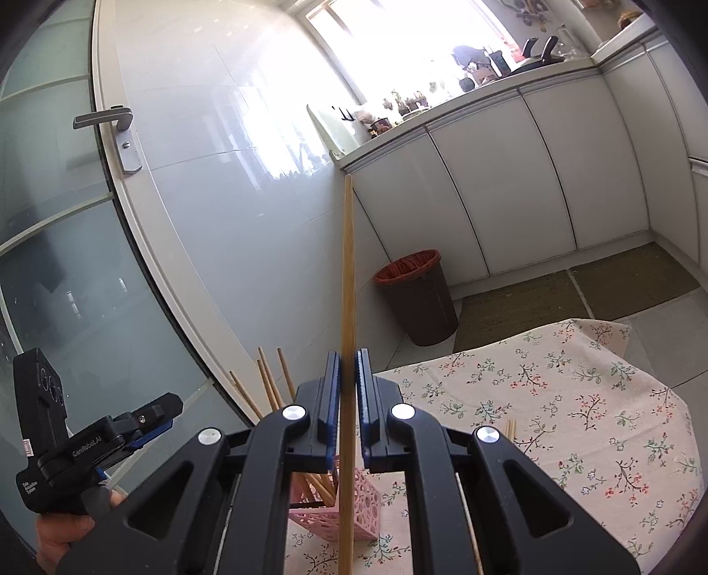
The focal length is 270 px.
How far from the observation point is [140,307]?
0.337 m

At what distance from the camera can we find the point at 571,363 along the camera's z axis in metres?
0.276

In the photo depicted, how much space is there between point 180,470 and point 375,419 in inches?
2.38

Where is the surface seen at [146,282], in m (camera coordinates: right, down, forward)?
(-0.327, -0.018, 0.354)

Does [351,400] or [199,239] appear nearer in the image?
[351,400]

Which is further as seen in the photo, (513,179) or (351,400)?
(513,179)

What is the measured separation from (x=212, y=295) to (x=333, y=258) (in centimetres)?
45.7

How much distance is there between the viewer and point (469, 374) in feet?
1.247

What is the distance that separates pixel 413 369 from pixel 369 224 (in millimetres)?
804

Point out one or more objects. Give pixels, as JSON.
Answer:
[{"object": "glass door", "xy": [67, 266]}, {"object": "holder", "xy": [359, 509]}]

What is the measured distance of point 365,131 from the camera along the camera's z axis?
139.4 cm

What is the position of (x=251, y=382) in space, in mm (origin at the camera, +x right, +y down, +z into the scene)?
(-174, 159, 448)

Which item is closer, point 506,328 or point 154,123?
point 154,123

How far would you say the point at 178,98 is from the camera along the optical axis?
52.4 centimetres

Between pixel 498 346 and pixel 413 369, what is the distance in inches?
6.17

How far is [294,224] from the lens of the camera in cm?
80.1

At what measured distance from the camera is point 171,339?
37.0cm

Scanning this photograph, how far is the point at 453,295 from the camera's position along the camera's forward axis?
1150mm
